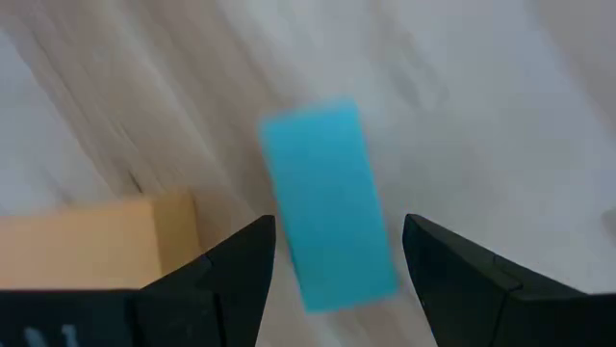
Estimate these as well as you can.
Hit the pale wood block at column 110, row 246 sideways toward the farthest side edge of the frame. Which way is that, left or right?
right
If the pale wood block at column 110, row 246 were turned to face toward the light blue block at column 313, row 145, which way would it face in the image, left or right?
right
